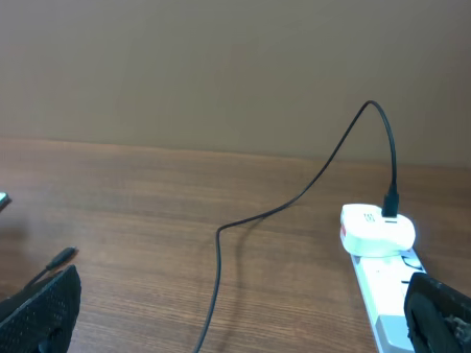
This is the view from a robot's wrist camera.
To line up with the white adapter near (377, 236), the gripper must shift right.
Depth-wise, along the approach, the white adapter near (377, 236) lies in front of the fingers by 0.200m.
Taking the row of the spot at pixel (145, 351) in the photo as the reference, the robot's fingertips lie above it.
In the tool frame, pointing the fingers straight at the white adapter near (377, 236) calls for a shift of 0.130m right and 0.130m down.
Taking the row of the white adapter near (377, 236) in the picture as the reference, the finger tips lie below it.
